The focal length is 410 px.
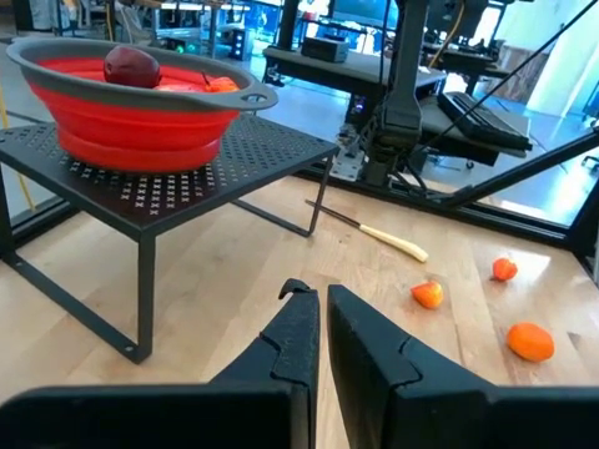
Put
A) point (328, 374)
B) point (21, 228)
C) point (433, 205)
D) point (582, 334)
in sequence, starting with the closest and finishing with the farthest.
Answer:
point (328, 374)
point (21, 228)
point (582, 334)
point (433, 205)

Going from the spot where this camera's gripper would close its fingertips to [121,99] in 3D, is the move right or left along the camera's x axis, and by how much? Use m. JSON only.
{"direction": "left", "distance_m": 0.124}

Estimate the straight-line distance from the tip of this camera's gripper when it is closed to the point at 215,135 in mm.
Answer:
258

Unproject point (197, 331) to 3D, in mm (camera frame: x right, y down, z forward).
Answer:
(-97, 101, 378)

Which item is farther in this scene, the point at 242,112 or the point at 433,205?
the point at 433,205

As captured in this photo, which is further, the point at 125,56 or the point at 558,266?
the point at 558,266

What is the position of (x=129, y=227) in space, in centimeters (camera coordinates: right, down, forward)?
(-11.7, 0.2, 27.1)

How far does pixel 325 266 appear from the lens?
1.703 feet

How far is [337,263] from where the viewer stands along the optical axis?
52.7 cm

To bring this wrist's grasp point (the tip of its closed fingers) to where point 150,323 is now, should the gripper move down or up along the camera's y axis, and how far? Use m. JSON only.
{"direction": "down", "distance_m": 0.059}

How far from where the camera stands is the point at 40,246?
17.14 inches

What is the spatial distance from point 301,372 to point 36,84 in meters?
0.298

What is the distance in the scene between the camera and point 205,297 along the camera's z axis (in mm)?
421

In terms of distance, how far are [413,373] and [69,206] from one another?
1.753 feet

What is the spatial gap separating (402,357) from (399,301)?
0.434m

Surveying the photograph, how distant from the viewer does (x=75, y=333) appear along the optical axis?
34.6 cm

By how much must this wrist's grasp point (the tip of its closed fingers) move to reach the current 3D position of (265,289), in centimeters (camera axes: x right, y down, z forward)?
(-4.4, 5.3, 34.1)

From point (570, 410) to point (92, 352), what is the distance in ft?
1.211

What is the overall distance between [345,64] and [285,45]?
23.0 centimetres

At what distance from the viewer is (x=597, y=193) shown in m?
0.663

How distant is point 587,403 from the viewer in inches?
1.41

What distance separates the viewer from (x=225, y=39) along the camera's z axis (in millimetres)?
4990

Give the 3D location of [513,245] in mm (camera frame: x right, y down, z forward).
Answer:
(355, 34, 682)

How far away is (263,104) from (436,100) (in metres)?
1.173

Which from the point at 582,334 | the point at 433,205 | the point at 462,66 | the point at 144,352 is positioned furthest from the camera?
the point at 462,66

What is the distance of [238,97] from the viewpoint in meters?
0.297

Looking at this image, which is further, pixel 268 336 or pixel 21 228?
pixel 21 228
